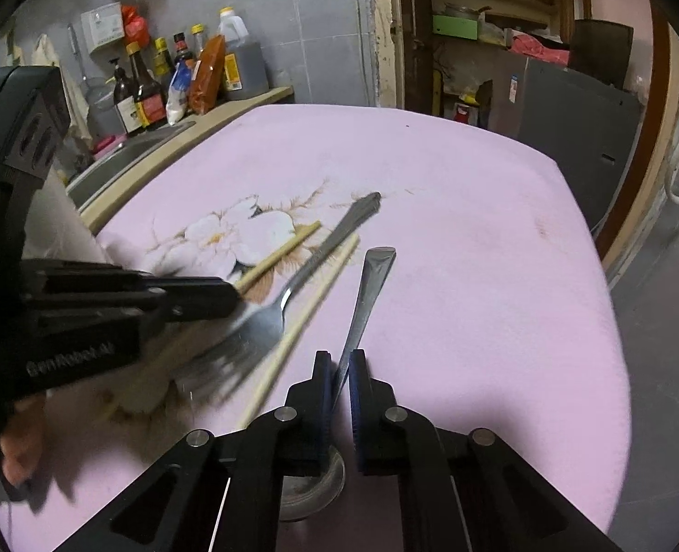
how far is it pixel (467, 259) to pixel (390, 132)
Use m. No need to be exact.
roughly 0.20 m
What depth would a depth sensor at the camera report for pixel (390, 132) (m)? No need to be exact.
roughly 0.28 m
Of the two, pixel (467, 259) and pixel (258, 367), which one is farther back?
pixel (467, 259)
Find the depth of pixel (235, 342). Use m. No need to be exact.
roughly 0.14 m
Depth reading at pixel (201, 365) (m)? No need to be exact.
roughly 0.13 m
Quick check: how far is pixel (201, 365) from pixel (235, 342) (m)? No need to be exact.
roughly 0.02 m
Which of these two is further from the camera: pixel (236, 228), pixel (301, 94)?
pixel (301, 94)
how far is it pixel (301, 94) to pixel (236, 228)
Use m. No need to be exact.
roughly 0.56 m
